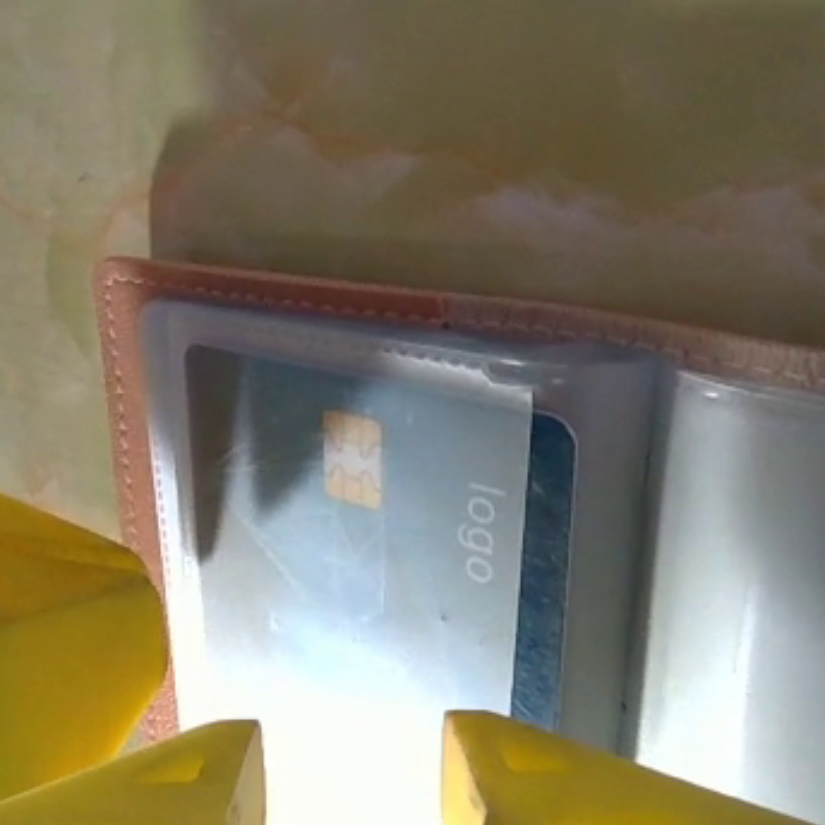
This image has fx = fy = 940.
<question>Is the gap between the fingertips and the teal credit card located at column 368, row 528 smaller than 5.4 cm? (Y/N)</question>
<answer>Y</answer>
